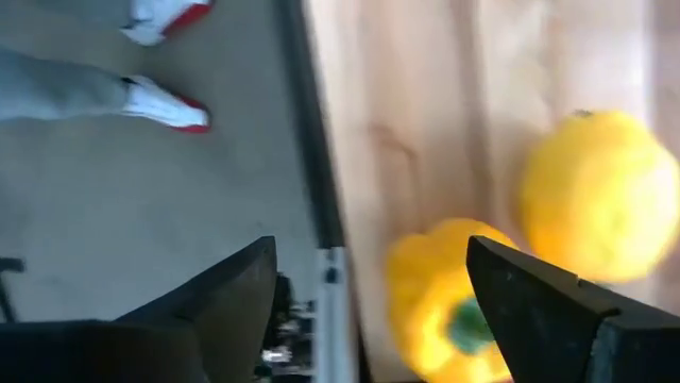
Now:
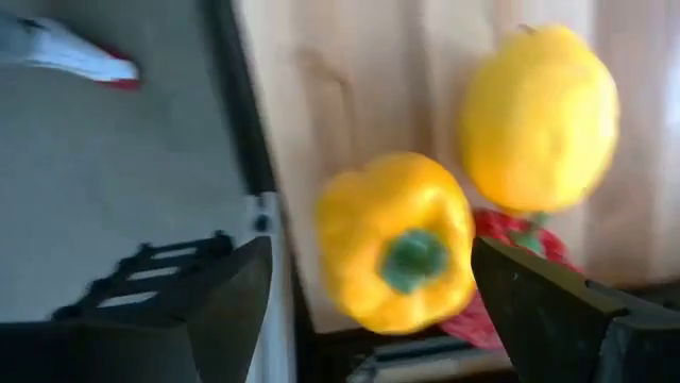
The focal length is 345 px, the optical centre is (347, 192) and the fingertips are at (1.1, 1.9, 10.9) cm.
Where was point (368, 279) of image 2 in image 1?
[434, 336]
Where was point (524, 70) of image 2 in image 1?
[582, 151]
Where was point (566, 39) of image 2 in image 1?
[623, 125]
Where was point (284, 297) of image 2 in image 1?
[351, 349]
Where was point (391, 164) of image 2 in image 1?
[454, 229]
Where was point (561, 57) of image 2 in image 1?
[618, 141]
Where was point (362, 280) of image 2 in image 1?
[428, 337]
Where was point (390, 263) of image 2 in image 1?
[456, 323]
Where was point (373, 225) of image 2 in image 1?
[439, 285]
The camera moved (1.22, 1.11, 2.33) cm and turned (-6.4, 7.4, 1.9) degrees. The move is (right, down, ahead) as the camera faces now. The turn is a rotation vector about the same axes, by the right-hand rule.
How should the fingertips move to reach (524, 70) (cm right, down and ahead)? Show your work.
In image 1: (582, 151)
Lens distortion: small
Without the rotation = (582, 151) rotated by (6.4, -7.4, -1.9) degrees = (524, 109)
Disparity in y = 109 - 70 = 39 px
Pixels from centre = 109 - 192 = -83 px
Depth = (focal length * move down - pixels from centre * move ahead) / disparity = (345 * 1.11 - (-83) * 2.33) / 39 = (382.95 - (-193.39)) / 39 = 576.34 / 39 = 14.8 cm
Right of the camera = (x - centre x) * depth / focal length = (524 - 347) * 14.8 / 345 = 7.6 cm
Down from the camera = (y - centre y) * depth / focal length = (70 - 192) * 14.8 / 345 = -5.2 cm
Offset = (right, down, depth) - fingertips = (7.6, -5.2, 14.8) - (1.1, 1.9, 10.9) = (6.5, -7.1, 3.9) cm
Would the fingertips close on that exact spot? no
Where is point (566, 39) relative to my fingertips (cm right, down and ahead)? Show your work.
In image 1: (623, 125)
Lens distortion: small
Without the rotation = (623, 125) rotated by (6.4, -7.4, -1.9) degrees = (560, 84)
Disparity in y = 84 - 39 = 45 px
Pixels from centre = 84 - 192 = -108 px
Depth = (focal length * move down - pixels from centre * move ahead) / disparity = (345 * 1.11 - (-108) * 2.33) / 45 = (382.95 - (-251.64)) / 45 = 634.59 / 45 = 14.1 cm
Right of the camera ~ 9.1 cm
Down from the camera ~ -6.3 cm
Offset = (right, down, depth) - fingertips = (9.1, -6.3, 14.1) - (1.1, 1.9, 10.9) = (8.0, -8.2, 3.2) cm
Would the fingertips close on that exact spot? no
